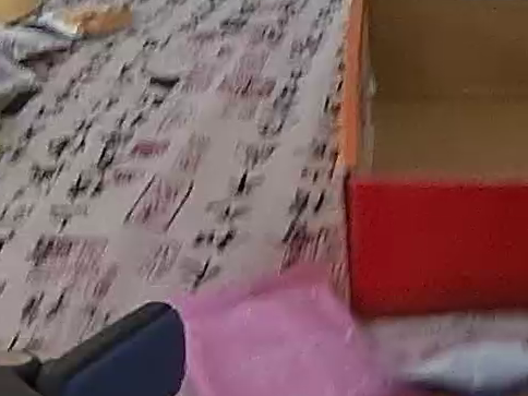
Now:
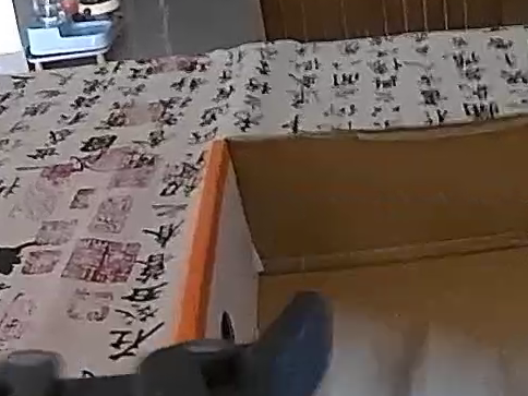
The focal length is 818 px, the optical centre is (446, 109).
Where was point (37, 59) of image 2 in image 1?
hidden
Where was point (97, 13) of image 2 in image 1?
out of view
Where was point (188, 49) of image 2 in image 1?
hidden
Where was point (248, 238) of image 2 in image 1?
[369, 65]
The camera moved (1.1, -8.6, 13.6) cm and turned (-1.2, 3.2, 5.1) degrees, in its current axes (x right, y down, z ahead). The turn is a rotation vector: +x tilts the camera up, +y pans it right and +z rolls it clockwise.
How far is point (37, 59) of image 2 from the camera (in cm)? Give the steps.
In image 1: hidden, so can't triangulate
Depth ≈ 255.3 cm
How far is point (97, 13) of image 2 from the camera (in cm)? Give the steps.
In image 1: out of view, so can't triangulate
Depth ≈ 267.2 cm
